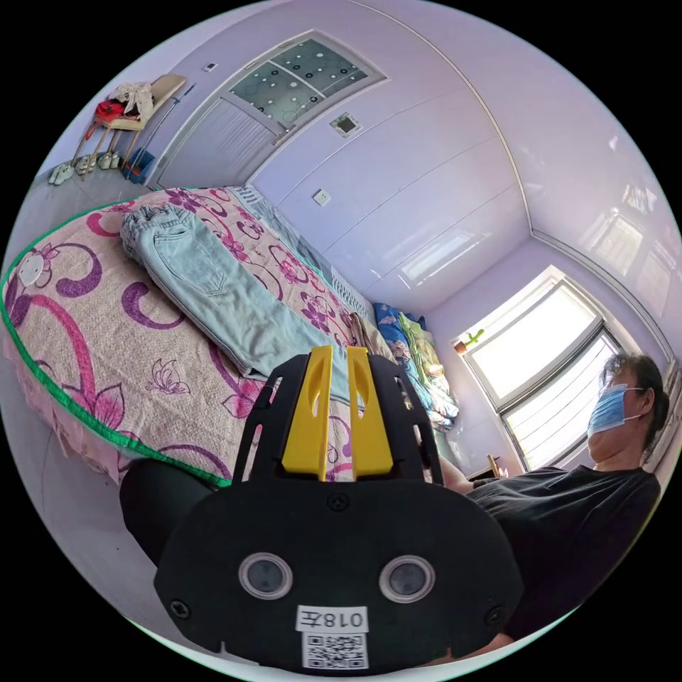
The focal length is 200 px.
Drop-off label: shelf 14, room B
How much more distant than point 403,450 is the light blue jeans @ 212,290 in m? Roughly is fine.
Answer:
0.3 m
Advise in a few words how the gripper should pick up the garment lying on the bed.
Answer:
Pinch the fabric and lift gently.
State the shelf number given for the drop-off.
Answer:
Shelf 14
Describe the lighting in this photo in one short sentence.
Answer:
The room is brightly lit, with daylight coming through an overexposed window.
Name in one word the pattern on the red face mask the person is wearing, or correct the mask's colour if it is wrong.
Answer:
Blue
